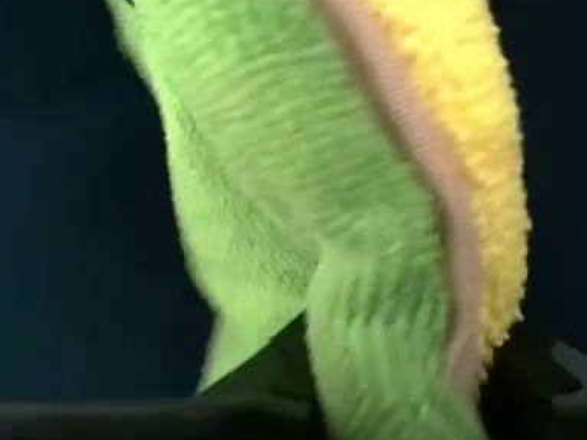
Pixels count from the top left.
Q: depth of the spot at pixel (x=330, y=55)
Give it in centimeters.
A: 6.5 cm
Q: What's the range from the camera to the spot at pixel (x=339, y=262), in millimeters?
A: 71 mm
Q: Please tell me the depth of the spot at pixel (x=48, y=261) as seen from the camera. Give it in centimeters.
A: 16.7 cm
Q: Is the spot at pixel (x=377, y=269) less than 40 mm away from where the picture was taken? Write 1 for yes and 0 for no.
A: 0
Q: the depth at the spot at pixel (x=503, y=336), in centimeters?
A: 7.0 cm
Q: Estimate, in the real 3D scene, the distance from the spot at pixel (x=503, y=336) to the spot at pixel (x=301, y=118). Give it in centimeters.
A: 4.4 cm
